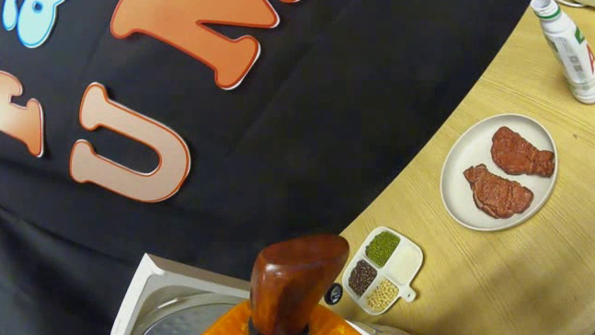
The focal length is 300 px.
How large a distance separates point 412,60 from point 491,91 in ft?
0.610

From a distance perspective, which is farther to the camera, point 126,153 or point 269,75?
point 126,153

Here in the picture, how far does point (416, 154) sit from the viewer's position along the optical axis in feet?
2.316

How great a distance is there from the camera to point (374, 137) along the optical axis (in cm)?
66.4

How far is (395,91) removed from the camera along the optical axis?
1.968ft

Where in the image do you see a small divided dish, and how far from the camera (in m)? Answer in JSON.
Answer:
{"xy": [382, 270], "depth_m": 0.508}

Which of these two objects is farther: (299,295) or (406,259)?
(406,259)

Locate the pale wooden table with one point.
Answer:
[567, 271]

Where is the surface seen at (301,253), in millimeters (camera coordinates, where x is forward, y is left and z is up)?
(84, -1, -29)

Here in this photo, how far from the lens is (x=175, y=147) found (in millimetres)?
626

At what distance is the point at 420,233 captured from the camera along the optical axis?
0.498 metres

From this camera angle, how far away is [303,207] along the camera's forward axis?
0.770 meters

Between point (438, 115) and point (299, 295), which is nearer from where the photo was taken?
point (299, 295)

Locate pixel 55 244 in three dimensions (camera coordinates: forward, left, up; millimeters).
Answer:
(659, 753, -278)

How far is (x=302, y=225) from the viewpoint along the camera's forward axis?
2.659 feet

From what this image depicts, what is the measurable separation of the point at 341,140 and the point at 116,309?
80.0 cm

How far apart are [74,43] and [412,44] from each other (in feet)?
2.370

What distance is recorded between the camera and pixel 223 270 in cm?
88.9

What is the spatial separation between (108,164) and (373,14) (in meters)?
0.722
